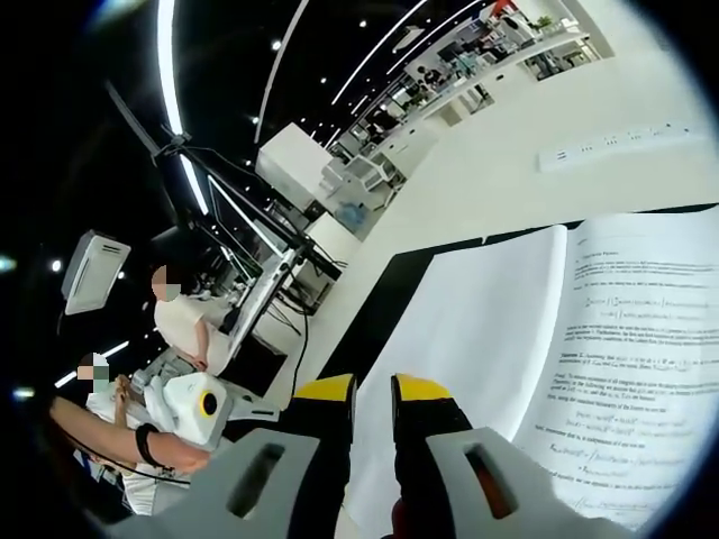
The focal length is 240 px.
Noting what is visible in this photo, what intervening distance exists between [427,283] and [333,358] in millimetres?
178

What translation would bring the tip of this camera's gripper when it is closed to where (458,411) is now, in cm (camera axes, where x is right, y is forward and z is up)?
(3.3, -4.4, 0.5)

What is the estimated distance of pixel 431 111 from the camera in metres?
1.96

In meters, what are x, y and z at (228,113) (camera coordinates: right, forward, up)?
(-2.087, 2.456, 2.396)

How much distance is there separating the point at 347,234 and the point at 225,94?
275.4 centimetres

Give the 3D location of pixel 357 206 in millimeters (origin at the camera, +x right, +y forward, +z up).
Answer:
(-184, 3857, 1152)

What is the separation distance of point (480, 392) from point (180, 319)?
5.623 feet

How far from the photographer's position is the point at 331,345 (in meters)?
0.37

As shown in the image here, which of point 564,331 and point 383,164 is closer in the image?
point 564,331

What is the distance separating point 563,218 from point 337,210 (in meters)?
4.02

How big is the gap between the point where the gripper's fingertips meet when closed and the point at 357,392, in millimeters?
137

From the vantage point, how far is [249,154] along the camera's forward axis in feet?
12.44

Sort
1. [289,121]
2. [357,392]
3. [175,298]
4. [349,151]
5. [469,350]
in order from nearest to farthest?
[469,350], [357,392], [175,298], [289,121], [349,151]

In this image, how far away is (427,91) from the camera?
3723 millimetres

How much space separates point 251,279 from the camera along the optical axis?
1.26 meters

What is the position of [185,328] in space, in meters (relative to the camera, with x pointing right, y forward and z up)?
(-1.216, 1.202, -0.357)

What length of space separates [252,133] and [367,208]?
2.57m

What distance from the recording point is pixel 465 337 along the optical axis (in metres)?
0.18

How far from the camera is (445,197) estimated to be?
409 mm

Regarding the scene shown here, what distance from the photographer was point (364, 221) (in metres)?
3.79

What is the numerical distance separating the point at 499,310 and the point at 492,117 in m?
0.65

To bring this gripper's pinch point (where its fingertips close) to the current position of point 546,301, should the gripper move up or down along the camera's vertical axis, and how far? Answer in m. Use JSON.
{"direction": "up", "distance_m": 0.043}

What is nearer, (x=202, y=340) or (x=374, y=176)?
(x=202, y=340)

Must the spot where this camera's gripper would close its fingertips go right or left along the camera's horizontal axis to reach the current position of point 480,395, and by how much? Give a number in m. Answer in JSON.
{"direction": "right", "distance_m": 0.073}

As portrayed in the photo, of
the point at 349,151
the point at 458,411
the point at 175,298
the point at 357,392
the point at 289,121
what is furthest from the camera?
the point at 349,151

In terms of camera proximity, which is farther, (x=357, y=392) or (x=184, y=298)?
(x=184, y=298)

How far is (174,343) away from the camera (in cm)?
117.5
